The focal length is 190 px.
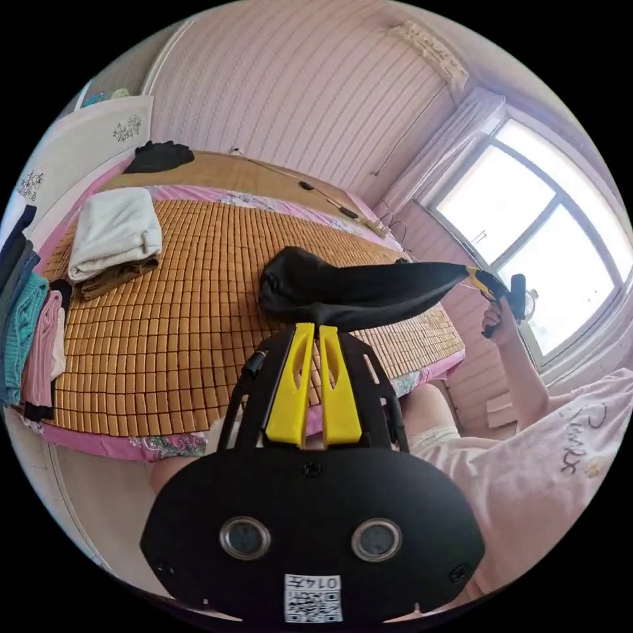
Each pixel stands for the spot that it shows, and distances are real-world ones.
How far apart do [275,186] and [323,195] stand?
0.572 metres

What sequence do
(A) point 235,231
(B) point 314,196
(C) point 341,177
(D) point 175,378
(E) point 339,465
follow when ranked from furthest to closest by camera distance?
1. (C) point 341,177
2. (B) point 314,196
3. (A) point 235,231
4. (D) point 175,378
5. (E) point 339,465

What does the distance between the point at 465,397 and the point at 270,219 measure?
8.913ft

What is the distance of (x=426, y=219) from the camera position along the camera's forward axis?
2.132 metres

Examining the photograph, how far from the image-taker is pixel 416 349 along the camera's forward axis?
92.6 cm

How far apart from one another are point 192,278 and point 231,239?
0.939 feet

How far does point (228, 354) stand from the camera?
0.482 meters

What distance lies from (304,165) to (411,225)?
5.638ft

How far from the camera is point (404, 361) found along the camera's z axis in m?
0.832

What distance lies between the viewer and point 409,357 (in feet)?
2.826

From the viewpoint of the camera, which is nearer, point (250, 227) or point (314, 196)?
point (250, 227)

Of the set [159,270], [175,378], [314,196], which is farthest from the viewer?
[314,196]

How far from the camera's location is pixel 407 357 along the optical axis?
0.859 meters

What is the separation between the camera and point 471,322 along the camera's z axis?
173.7 cm

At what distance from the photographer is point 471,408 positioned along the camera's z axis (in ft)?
5.505

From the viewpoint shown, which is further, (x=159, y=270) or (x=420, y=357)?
(x=420, y=357)

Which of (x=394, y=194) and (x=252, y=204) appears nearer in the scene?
(x=252, y=204)

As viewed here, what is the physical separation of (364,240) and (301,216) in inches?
22.47

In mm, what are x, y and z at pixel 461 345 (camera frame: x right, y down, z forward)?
(1191, 197, 1278)

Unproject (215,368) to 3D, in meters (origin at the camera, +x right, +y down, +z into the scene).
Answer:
(-0.275, 0.125, 0.444)

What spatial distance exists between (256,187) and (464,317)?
248.9cm

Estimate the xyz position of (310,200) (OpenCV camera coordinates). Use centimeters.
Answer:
(-6.9, -103.4, 139.7)

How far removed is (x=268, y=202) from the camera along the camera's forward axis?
1063mm
